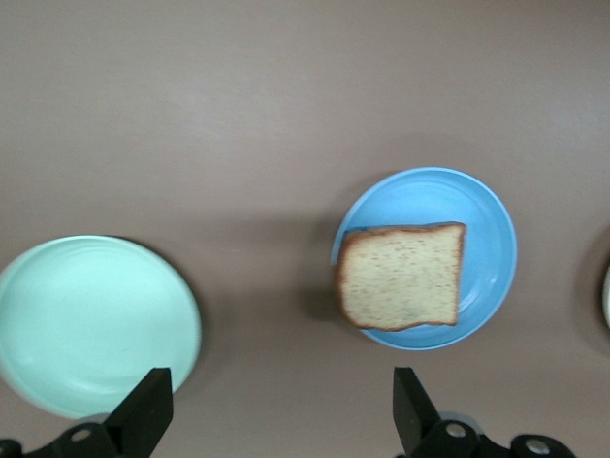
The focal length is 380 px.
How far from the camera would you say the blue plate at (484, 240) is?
41.2 centimeters
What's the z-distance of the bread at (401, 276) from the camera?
38.8 centimeters
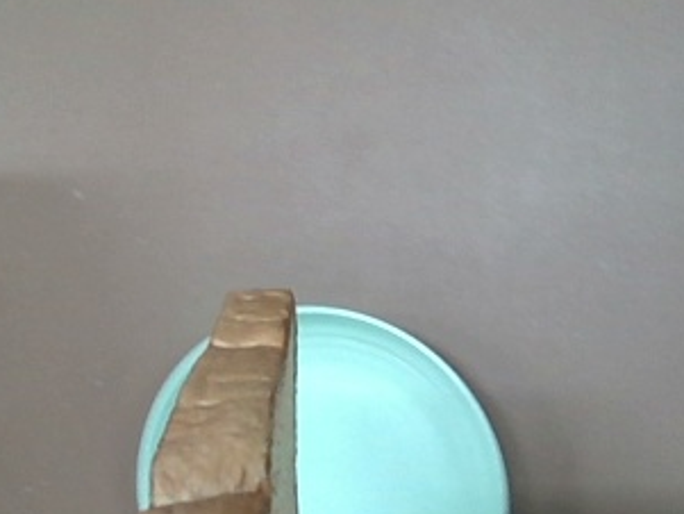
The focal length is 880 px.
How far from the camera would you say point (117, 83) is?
51.1 centimeters
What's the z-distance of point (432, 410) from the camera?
44.5 centimeters
